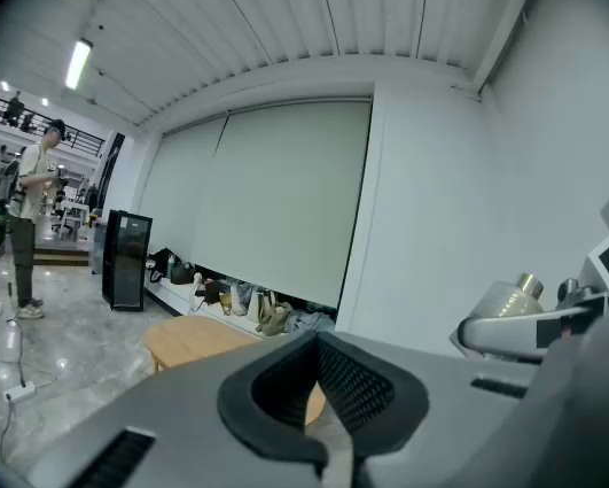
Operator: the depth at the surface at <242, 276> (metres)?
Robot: About 1.615 m.
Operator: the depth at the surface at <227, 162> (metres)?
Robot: About 1.830 m.
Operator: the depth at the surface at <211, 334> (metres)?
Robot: About 0.882 m.
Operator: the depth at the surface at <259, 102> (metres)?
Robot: About 1.743 m.
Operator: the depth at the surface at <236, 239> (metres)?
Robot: About 1.671 m.
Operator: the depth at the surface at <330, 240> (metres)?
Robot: About 1.388 m.
